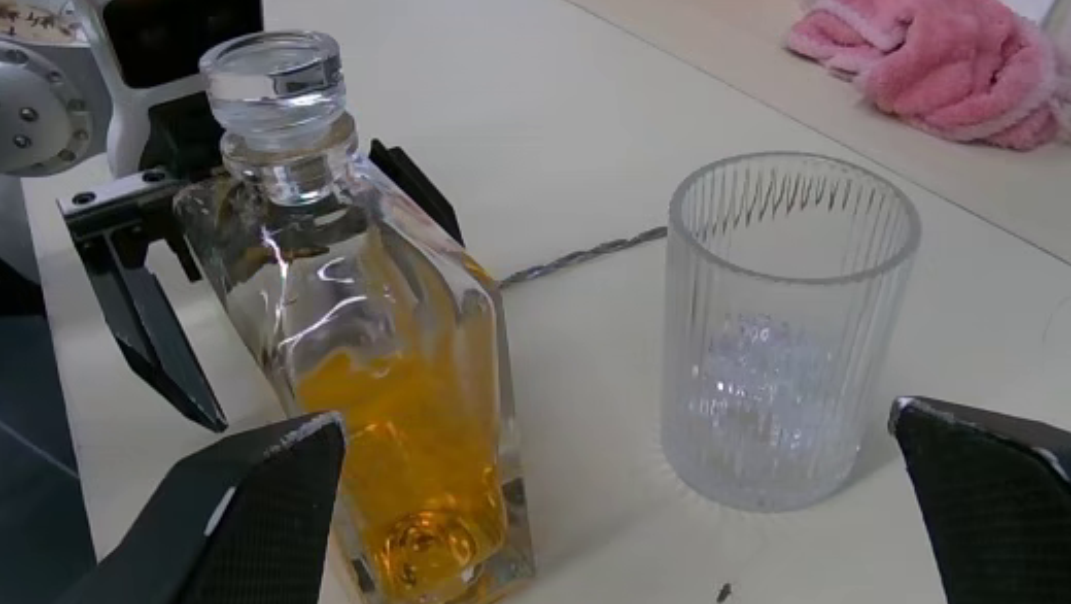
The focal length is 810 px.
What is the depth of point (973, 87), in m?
0.41
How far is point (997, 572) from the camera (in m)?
0.08
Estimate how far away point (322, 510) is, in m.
0.10
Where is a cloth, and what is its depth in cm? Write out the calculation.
Location: (929, 48)
Edges: (919, 126), (1001, 4)
Span in the image = sqrt((1001 - 919)^2 + (126 - 4)^2) = 147 px
True span: about 8.0 cm
Depth = focal length * true span / span in the image = 810 * 8.0 / 147 = 44.1 cm
